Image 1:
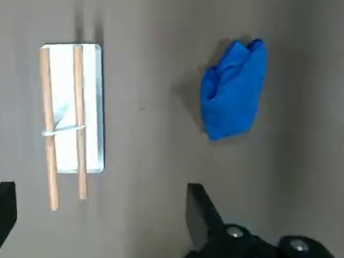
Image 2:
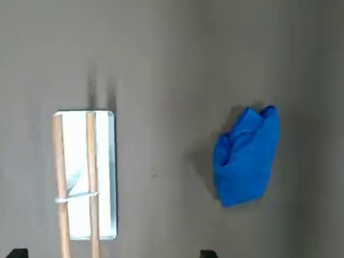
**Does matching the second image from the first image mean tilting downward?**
no

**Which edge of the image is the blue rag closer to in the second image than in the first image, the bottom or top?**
bottom

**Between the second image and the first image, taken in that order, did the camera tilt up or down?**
down

